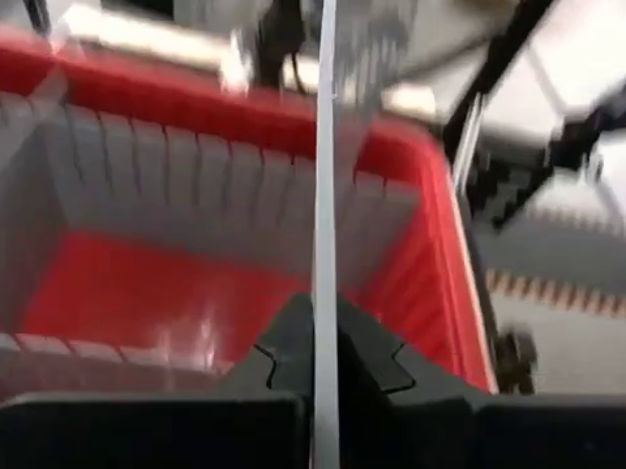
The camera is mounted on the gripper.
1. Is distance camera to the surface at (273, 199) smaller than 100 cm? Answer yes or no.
Yes.
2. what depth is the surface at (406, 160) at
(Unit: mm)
434 mm from the camera.
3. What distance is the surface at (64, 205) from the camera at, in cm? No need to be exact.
47 cm.
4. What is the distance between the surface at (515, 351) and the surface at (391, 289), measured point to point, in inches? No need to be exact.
My estimate is 9 in.
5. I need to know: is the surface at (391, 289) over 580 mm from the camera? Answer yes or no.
No.
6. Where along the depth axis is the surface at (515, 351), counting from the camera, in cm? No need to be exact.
Maybe 54 cm.
